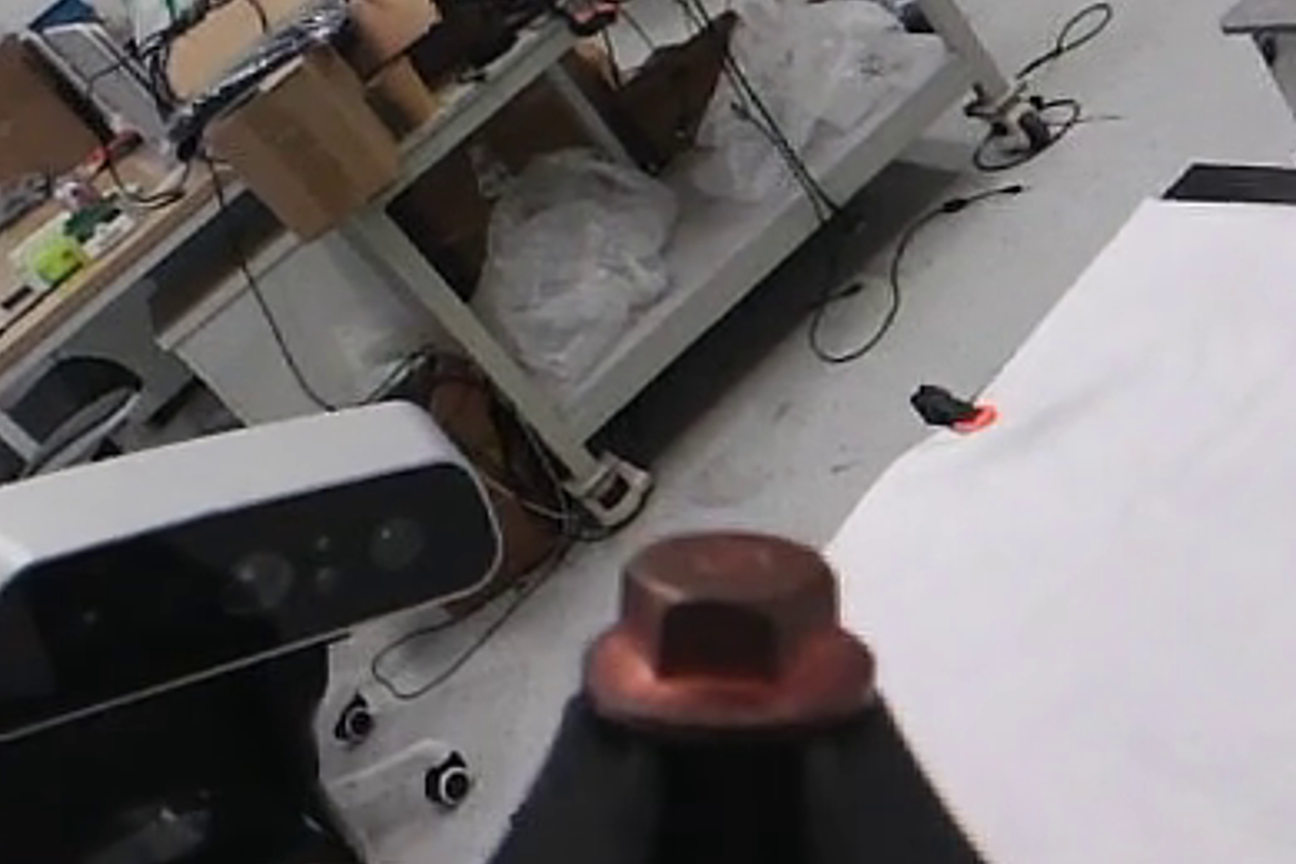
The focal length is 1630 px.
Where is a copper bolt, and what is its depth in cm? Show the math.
Position in the image: (732, 643)
Opposite edges: (731, 536), (731, 729)
Span in pixels = 729 − 536 = 193 px
Real span ≈ 1.3 cm
Distance from the camera = focal length × real span ÷ span in pixels = 1630 × 1.3 ÷ 193 = 11.0 cm
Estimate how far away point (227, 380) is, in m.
3.009
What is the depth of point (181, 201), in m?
2.938
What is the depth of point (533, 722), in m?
2.362
